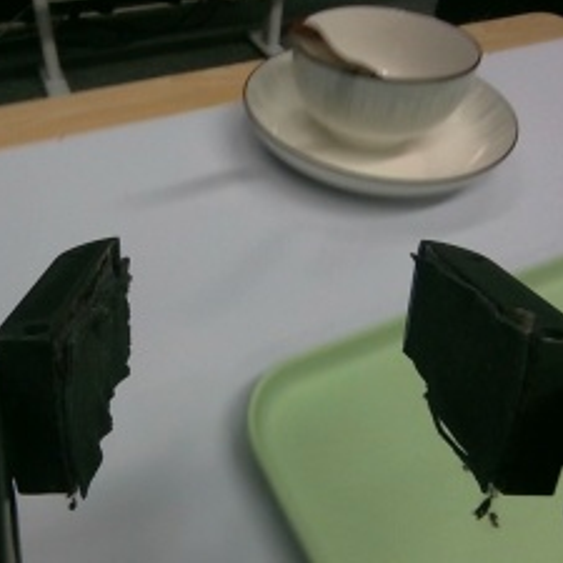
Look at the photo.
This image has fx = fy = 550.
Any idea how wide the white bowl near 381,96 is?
10.0 centimeters

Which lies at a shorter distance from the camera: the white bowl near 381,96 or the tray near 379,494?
the tray

